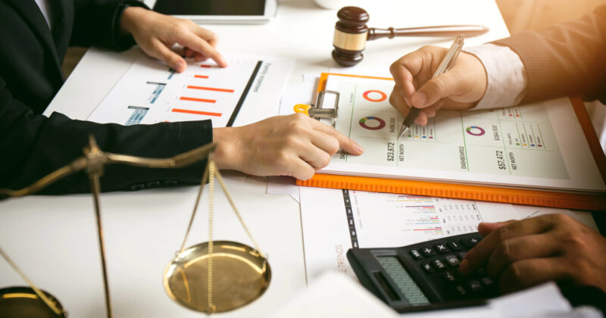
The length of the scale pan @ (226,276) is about 0.08 m.
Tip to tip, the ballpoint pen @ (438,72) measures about 0.13 m.
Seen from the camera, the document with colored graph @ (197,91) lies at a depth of 0.76 m.
